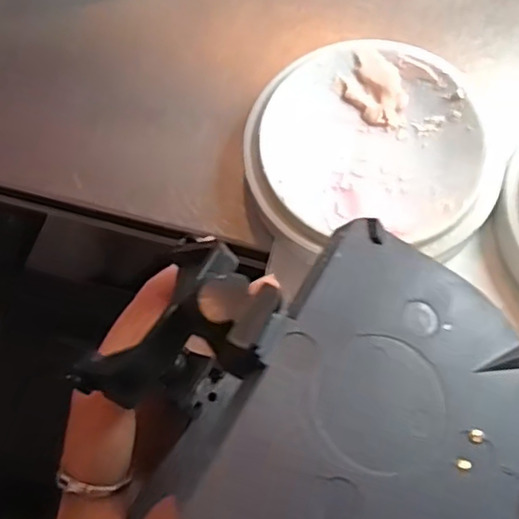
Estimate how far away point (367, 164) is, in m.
0.218
